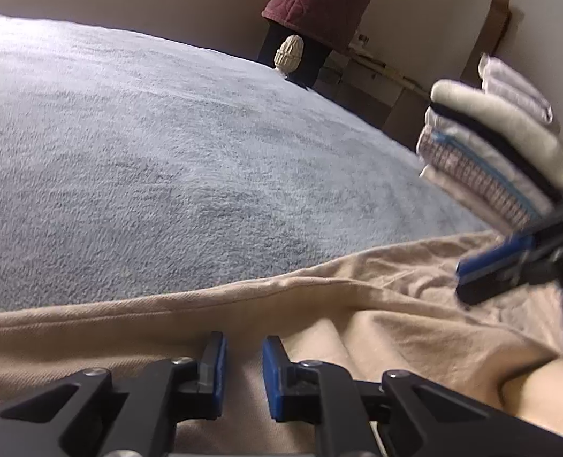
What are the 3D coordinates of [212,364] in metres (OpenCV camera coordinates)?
(-0.018, 0.036, 0.099)

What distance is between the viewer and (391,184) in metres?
0.484

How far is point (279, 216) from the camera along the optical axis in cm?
26.2

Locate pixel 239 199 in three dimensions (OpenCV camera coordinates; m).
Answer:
(-0.027, -0.019, 0.256)

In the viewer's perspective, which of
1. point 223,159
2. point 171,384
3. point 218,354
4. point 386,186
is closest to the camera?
point 171,384

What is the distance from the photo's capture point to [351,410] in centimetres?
7.4

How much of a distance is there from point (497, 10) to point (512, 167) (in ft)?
4.285

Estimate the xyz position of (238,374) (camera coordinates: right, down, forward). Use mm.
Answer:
(-14, 51, 132)

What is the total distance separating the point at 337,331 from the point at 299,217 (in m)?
0.117

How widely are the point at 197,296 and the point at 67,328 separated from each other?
47 millimetres

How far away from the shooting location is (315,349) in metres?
0.152

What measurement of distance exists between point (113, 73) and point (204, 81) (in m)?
0.153

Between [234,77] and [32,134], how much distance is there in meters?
0.483

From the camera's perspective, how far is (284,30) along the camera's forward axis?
1183 mm

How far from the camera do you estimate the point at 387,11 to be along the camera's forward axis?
5.472ft

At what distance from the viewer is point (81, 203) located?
6.98 inches

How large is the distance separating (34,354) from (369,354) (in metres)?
0.129

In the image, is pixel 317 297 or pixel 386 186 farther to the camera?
pixel 386 186

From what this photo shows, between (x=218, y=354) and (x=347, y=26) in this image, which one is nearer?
(x=218, y=354)

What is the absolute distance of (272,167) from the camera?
337 millimetres

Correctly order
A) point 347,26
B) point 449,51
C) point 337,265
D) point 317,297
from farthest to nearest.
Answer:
point 449,51 > point 347,26 > point 337,265 > point 317,297

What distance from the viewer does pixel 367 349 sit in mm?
163

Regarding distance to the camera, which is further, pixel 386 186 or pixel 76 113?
pixel 386 186
